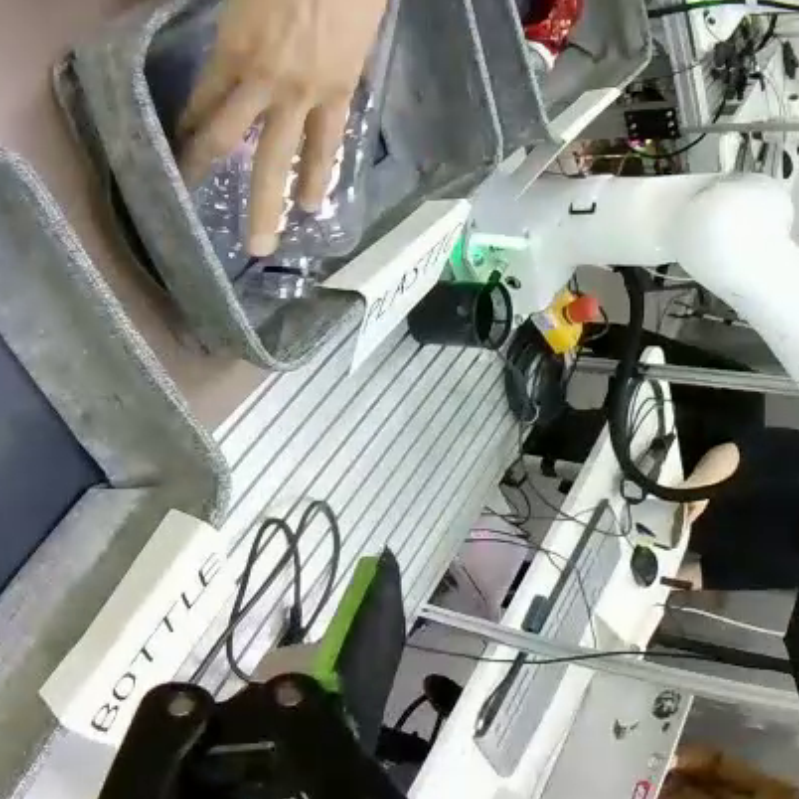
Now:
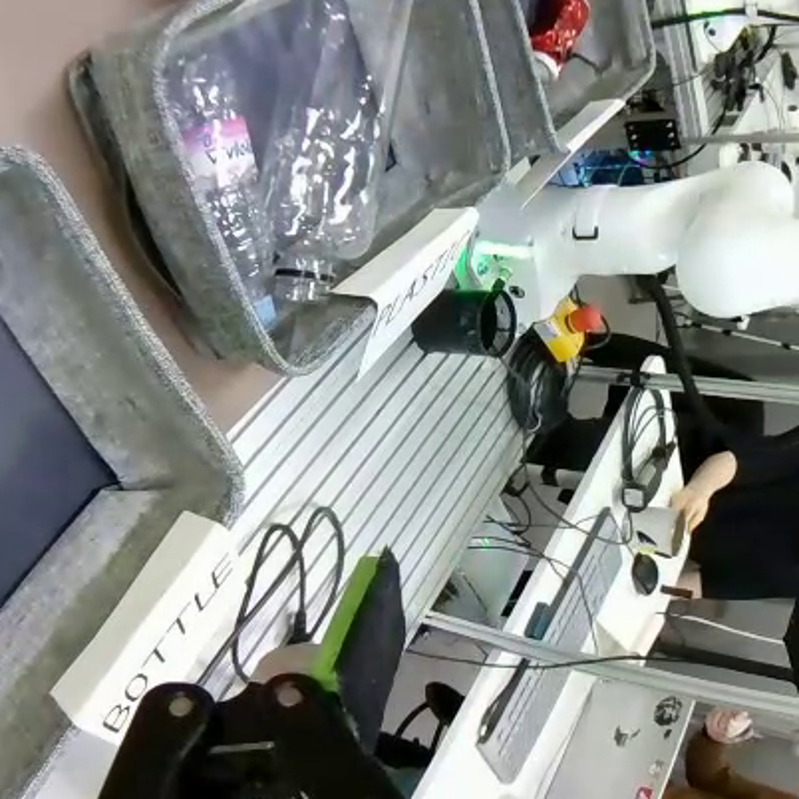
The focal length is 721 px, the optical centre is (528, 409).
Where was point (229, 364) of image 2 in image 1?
[217, 360]
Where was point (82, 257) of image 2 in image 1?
[64, 255]
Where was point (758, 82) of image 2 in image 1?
[758, 71]
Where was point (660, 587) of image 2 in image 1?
[660, 578]
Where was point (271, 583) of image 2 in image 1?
[265, 578]
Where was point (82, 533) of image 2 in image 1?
[71, 531]
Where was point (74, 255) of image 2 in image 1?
[57, 253]
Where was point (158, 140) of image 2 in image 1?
[140, 135]
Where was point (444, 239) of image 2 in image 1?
[435, 232]
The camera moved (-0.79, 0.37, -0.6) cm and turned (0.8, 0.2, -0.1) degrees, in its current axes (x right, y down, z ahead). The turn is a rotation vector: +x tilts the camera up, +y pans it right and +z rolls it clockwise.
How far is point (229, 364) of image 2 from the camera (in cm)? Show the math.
Same point in image 1: (217, 360)
Lens distortion: too large to triangulate
Estimated depth ~ 52.2 cm
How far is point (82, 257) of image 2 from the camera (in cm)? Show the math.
Same point in image 1: (64, 255)
Lens distortion: too large to triangulate
Estimated depth ~ 30.5 cm
